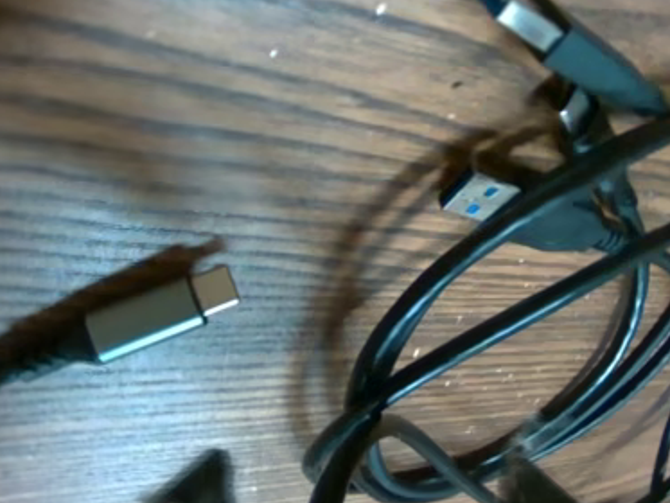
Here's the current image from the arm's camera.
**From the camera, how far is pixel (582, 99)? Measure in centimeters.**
It's about 11.5 cm away.

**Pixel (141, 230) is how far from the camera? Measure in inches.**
Estimated at 4.3 in.

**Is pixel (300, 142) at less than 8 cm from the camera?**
No.

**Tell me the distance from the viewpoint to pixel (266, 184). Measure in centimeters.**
That's 11.2 cm.

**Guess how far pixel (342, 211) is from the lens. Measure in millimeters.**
It's roughly 120 mm from the lens.

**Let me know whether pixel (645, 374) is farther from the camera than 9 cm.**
Yes.

